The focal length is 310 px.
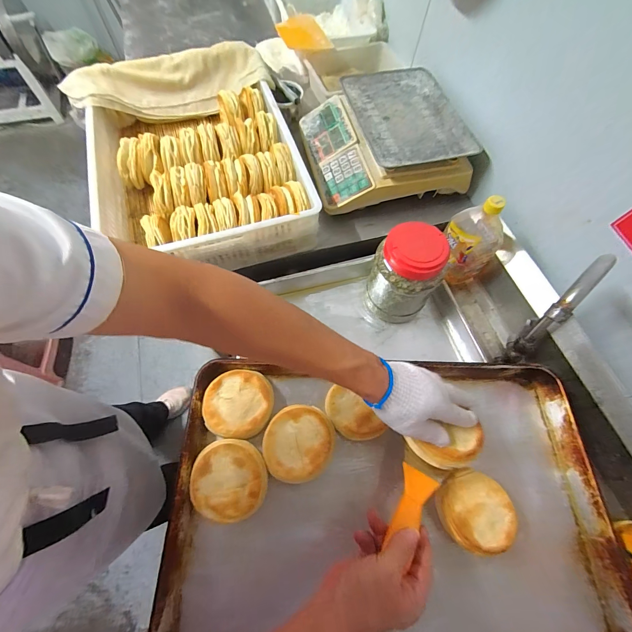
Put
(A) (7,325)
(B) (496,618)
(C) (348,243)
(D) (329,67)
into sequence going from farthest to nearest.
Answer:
(D) (329,67) > (C) (348,243) > (B) (496,618) > (A) (7,325)

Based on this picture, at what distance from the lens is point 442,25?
0.790 m

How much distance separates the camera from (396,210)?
74.6 centimetres

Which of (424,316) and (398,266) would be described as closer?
(398,266)

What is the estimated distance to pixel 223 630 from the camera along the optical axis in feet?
1.310

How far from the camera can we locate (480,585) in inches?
16.90

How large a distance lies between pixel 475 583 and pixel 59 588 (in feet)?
2.168

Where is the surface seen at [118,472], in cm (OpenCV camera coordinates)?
(-40.2, 31.9, 62.3)

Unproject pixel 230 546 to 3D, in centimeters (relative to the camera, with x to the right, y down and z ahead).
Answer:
(-12.6, 33.7, 44.7)

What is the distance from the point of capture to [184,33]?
1256 mm

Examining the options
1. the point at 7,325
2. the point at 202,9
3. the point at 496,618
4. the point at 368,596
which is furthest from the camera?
the point at 202,9

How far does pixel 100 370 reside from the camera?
1.374 m

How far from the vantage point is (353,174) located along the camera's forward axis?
702 mm

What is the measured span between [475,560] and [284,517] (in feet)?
0.930

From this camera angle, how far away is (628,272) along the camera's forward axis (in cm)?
49.7

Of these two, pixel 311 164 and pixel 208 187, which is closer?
pixel 208 187

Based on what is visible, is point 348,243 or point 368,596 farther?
point 348,243

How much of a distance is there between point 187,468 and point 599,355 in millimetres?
718

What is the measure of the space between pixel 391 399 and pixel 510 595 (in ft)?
1.121

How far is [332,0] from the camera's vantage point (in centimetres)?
128.9

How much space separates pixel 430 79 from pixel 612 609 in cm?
114.3

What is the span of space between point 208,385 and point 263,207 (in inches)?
13.93

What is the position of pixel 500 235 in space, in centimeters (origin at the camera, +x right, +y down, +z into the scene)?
(36.7, -16.1, 60.9)
